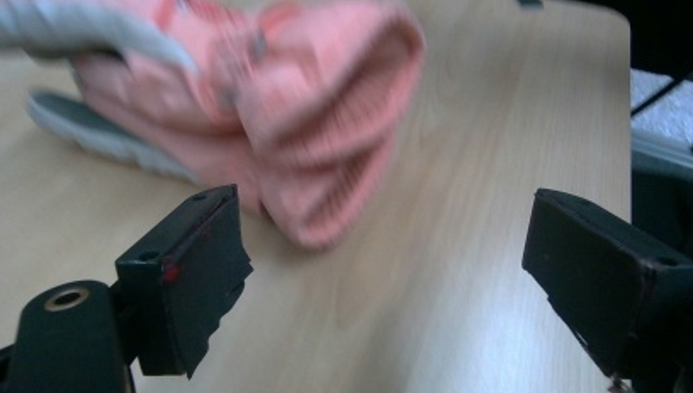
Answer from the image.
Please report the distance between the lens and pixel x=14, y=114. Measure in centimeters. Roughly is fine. 24cm.
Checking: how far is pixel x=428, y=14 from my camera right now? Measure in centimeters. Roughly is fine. 32cm.
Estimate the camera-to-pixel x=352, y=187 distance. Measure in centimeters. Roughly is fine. 19cm.
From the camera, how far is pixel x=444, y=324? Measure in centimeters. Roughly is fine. 17cm.
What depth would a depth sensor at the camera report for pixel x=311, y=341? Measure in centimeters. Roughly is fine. 16cm.
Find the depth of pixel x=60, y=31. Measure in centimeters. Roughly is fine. 17cm.
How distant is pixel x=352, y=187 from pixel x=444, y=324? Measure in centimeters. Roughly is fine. 8cm.
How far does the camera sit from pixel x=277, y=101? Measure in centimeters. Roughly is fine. 14cm.
